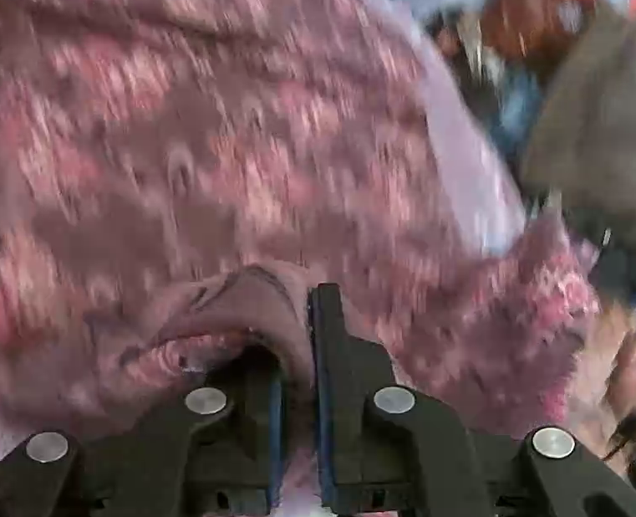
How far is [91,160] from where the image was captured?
0.23 meters

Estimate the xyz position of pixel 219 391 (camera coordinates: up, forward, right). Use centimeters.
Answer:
(-2.2, 8.2, -1.6)

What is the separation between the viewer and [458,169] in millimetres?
532

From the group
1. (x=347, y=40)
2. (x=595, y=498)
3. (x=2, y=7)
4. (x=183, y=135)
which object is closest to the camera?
(x=595, y=498)

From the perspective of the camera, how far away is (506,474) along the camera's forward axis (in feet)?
0.23

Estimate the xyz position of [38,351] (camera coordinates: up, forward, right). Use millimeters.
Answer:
(-43, 188, -113)

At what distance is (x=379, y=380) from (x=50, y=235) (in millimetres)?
173

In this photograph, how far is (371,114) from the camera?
1.433 ft

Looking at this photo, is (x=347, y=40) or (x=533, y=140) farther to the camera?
(x=533, y=140)

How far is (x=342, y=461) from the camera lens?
7.4cm

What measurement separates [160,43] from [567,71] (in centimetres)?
65.1

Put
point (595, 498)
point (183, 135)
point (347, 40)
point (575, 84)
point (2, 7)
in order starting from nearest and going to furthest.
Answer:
point (595, 498) → point (2, 7) → point (183, 135) → point (347, 40) → point (575, 84)

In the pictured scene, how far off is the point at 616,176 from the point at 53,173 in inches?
29.76

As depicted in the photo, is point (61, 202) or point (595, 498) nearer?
point (595, 498)

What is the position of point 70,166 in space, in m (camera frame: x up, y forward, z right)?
(0.039, 0.218, -0.116)

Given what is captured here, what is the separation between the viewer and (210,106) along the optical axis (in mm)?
297

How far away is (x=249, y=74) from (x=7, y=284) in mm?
220

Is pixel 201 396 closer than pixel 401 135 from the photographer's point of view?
Yes

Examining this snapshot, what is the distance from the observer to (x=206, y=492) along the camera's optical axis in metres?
0.07

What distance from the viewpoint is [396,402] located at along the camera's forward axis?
80 mm

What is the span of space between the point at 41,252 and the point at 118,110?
0.293 feet

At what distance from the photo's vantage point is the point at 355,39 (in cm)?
46.5
